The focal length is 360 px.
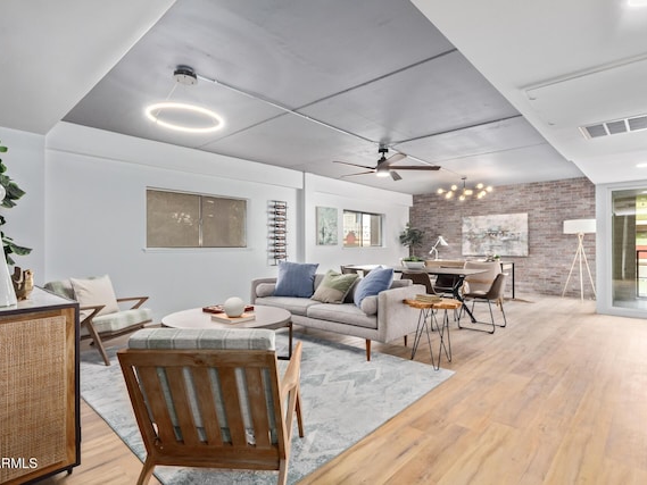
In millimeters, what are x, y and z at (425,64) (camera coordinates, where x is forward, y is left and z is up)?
(2870, -811, 1416)

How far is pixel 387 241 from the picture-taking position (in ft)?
32.0

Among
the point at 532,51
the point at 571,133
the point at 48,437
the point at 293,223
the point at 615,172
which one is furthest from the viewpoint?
the point at 293,223

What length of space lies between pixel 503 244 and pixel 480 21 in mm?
7990

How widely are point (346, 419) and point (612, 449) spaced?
154 cm

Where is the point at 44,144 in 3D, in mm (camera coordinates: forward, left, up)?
(3971, 3086, 1082)

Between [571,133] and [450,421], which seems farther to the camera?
[571,133]

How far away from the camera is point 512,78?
2.41 metres

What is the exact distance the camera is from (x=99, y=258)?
460cm

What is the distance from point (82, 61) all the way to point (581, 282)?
345 inches

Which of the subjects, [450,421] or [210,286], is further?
[210,286]

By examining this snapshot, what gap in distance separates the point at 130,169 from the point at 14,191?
9.57 feet

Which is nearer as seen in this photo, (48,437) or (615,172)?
(48,437)

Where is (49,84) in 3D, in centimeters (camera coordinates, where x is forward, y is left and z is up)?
(261, 200, 115)

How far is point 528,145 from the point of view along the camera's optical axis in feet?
17.2

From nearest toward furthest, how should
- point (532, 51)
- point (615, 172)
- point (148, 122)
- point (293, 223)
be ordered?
point (532, 51) < point (148, 122) < point (615, 172) < point (293, 223)

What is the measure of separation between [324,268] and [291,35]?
5.79 metres

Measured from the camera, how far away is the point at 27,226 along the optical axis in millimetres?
3824

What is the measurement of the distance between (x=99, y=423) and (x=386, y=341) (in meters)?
2.35

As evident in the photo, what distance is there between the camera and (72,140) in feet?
14.1

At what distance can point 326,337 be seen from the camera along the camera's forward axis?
4410mm

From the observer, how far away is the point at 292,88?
3.30m

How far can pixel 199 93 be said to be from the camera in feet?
11.3
